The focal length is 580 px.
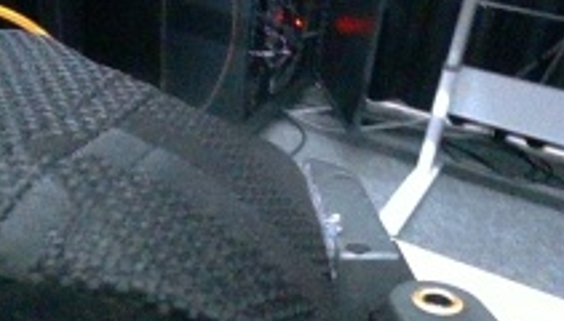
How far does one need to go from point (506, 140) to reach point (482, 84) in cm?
53.7

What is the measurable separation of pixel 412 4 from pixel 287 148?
2.200ft

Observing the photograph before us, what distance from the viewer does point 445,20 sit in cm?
207.3

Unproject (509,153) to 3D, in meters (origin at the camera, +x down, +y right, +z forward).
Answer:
(-0.022, 0.822, 2.187)

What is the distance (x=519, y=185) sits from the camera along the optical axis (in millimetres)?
2006

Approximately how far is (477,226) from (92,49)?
1.251 m

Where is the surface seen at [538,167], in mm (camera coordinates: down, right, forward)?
(26, 902, 2127)

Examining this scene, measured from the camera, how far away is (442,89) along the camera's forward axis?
1740 millimetres

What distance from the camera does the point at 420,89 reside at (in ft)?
7.266

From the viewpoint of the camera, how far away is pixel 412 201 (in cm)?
176.3

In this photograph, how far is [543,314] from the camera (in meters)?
0.516

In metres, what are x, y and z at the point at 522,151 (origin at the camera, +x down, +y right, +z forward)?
(-0.031, 0.866, 2.177)

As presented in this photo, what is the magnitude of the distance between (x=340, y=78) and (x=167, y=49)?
623 mm

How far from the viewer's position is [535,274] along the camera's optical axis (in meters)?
1.593

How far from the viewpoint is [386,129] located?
2.215 m

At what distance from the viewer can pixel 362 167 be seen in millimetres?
1964
